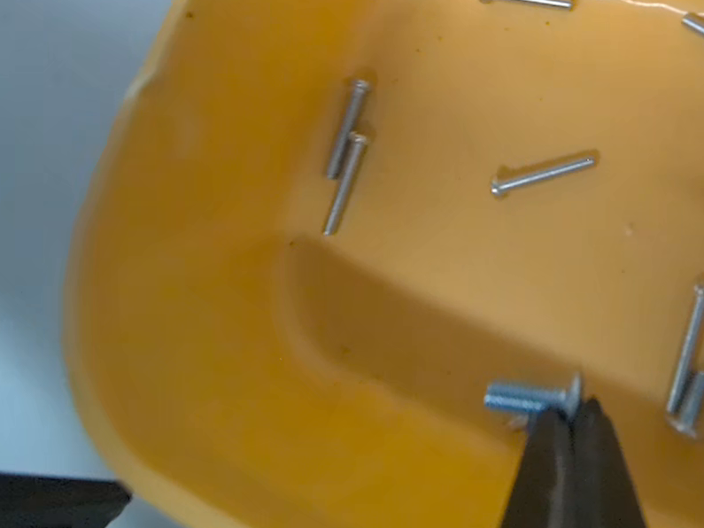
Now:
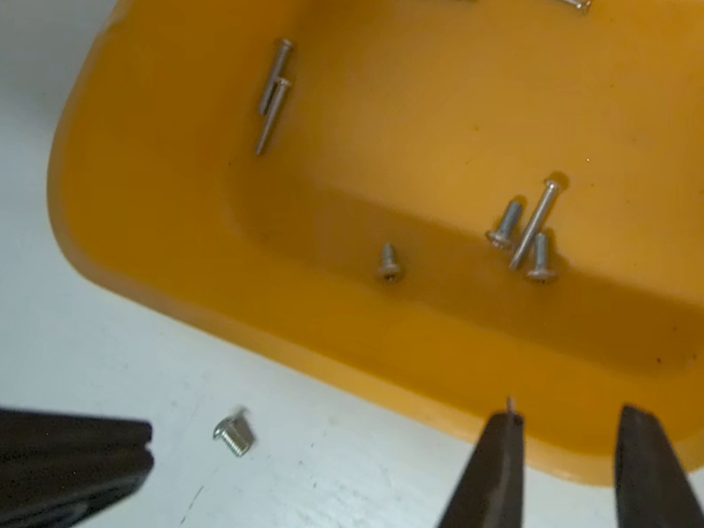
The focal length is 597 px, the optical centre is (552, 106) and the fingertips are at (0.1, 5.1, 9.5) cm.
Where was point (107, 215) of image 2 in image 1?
[135, 345]
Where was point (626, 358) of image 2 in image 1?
out of view
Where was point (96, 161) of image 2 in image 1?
[125, 267]
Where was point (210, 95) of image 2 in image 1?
[269, 146]
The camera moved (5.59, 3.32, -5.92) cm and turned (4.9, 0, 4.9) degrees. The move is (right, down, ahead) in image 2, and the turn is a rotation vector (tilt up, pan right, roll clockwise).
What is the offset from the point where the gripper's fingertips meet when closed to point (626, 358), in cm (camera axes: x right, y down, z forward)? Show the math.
In image 1: out of view, so can't triangulate
Estimated depth ≈ 19.5 cm
Right of the camera ≈ 2.4 cm
Down from the camera ≈ 7.7 cm
From the fingertips = (right, down, depth) − fingertips = (2.4, 7.7, 19.5) − (0.1, 5.1, 9.5) = (2.3, 2.6, 10.0) cm
If I closed now, would that point be between the fingertips? no
